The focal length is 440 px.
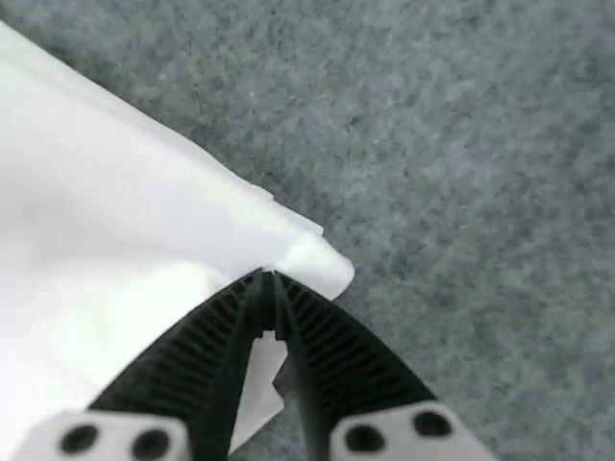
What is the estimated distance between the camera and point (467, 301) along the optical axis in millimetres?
154

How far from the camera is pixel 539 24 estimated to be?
12.8cm

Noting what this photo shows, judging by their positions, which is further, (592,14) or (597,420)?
(597,420)

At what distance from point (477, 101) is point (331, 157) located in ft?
0.15

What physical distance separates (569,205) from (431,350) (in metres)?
0.07

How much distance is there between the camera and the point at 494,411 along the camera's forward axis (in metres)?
0.17

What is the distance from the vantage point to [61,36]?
119 mm

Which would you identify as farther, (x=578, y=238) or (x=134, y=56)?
(x=578, y=238)

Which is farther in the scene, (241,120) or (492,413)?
(492,413)

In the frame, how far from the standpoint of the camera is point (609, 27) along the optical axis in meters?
0.13

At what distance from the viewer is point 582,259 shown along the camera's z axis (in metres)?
0.15

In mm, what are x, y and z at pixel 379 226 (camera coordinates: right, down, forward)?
(25, 0, 143)

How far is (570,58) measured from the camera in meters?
0.13

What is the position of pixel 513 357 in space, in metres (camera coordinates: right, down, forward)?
(0.078, 0.049, 0.162)

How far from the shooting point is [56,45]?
12.0 centimetres

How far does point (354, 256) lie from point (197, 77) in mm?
74

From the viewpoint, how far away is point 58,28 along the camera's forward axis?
118 millimetres

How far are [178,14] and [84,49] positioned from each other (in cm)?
2.8

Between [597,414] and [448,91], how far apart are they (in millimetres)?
145

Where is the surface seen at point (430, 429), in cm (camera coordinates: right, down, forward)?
(2.1, 3.4, 7.3)
